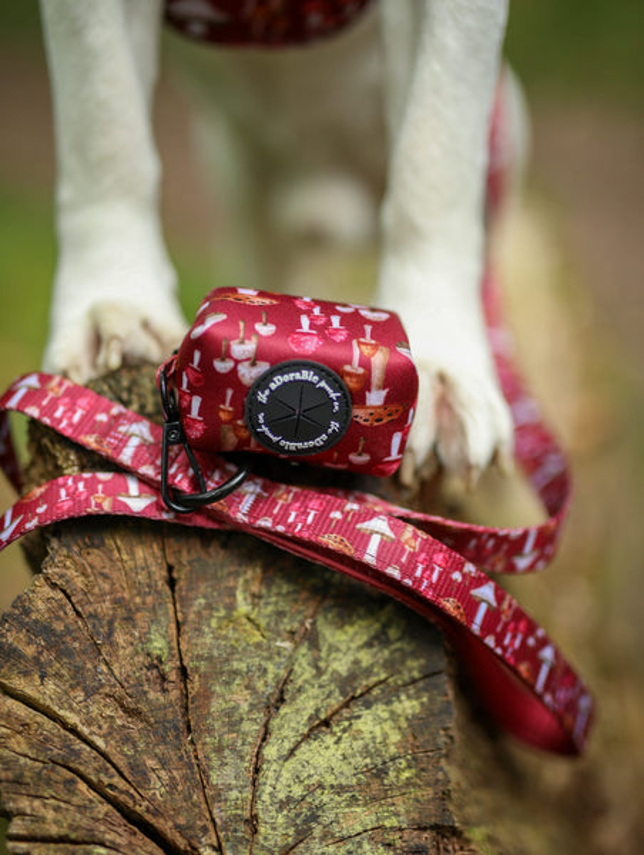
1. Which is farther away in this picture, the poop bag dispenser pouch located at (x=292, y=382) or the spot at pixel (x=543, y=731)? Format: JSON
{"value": "spot at pixel (x=543, y=731)"}
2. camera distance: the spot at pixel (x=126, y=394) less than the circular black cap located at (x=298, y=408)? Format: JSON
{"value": false}
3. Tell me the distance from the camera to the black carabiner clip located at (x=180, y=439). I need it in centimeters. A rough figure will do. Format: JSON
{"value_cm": 41}
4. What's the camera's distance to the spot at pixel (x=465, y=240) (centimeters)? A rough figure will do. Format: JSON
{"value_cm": 52}
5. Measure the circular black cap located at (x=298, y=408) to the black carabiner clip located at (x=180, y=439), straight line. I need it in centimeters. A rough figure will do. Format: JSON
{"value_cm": 4}
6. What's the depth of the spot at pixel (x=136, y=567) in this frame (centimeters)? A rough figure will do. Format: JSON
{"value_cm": 43}
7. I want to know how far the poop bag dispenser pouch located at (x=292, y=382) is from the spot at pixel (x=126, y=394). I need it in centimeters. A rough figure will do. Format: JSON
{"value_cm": 10}
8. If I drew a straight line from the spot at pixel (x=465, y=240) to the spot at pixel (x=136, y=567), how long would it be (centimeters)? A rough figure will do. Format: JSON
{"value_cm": 20}
